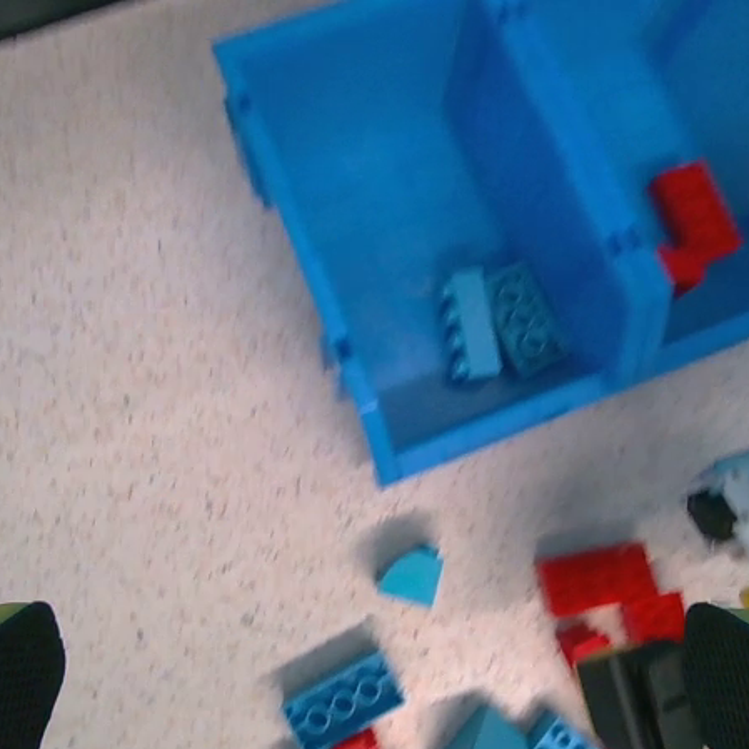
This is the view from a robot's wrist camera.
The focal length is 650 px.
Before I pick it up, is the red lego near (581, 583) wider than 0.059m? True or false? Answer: False.
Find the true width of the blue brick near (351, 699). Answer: 0.033m.
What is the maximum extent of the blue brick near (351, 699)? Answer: 0.063m.
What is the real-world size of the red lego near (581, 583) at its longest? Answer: 0.065m.
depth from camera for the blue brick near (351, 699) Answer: 0.362m.
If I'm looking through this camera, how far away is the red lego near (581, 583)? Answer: 0.377m.
